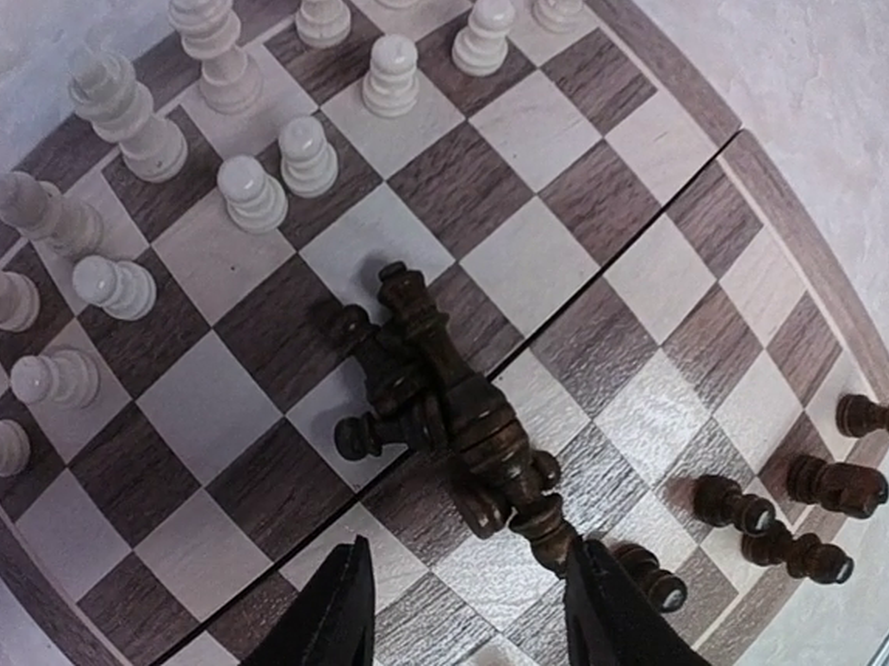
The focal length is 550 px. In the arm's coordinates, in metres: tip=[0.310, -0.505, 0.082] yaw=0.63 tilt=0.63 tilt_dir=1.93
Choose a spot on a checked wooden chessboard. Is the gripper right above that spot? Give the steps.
Checked wooden chessboard: pixel (589, 236)
Spot straight below the gripper: (435, 511)
Error right in the picture ≈ 0.047 m
Error up in the picture ≈ 0.076 m
Picture right, in the arm's axes = (cos(yaw), sin(yaw)) = (cos(0.63), sin(0.63)) = (0.808, 0.589)
Picture up, in the arm's axes = (-sin(yaw), cos(yaw)) = (-0.589, 0.808)
Move = error right × picture right + error up × picture up = 0.047 × (0.808, 0.589) + 0.076 × (-0.589, 0.808) = (-0.007, 0.089) m
New position = tip + move = (0.310, -0.505) + (-0.007, 0.089) = (0.303, -0.416) m
Length of the move = √((-0.007)² + 0.089²) = 0.089 m
Lined up (within 0.02 m)? 0.089 ≥ 0.02, so no
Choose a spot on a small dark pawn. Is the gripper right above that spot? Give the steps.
Small dark pawn: pixel (860, 417)
Spot straight below the gripper: (435, 511)
Error right in the picture ≈ 0.153 m
Error up in the picture ≈ 0.013 m
Picture right, in the arm's axes = (cos(yaw), sin(yaw)) = (cos(0.63), sin(0.63)) = (0.808, 0.589)
Picture up, in the arm's axes = (-sin(yaw), cos(yaw)) = (-0.589, 0.808)
Move = error right × picture right + error up × picture up = 0.153 × (0.808, 0.589) + 0.013 × (-0.589, 0.808) = (0.116, 0.101) m
New position = tip + move = (0.310, -0.505) + (0.116, 0.101) = (0.426, -0.404) m
Length of the move = √(0.116² + 0.101²) = 0.154 m
Lined up (within 0.02 m)? 0.154 ≥ 0.02, so no
